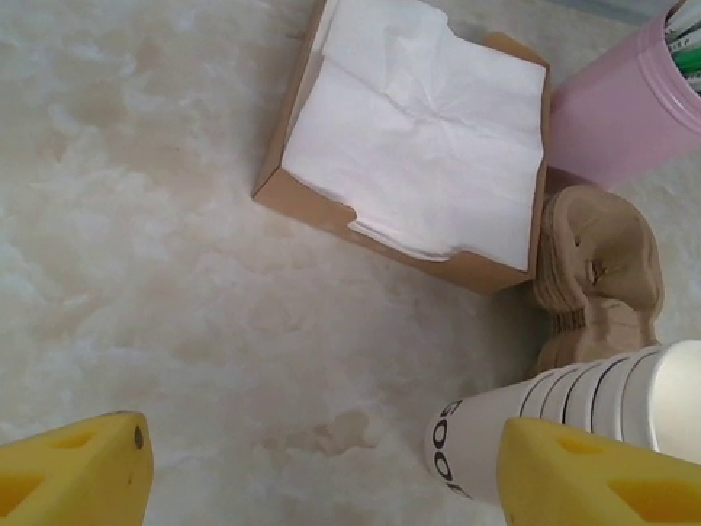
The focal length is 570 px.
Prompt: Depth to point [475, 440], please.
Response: About 35.0 centimetres

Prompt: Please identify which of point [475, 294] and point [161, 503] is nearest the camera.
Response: Point [161, 503]

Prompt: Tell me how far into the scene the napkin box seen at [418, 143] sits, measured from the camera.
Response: About 42.8 centimetres

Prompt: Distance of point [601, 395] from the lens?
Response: About 27.4 centimetres

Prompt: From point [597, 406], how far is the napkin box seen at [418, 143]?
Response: About 22.8 centimetres

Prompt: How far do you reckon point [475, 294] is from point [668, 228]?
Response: About 26.7 centimetres

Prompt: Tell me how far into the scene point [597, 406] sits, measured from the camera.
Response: About 27.4 centimetres

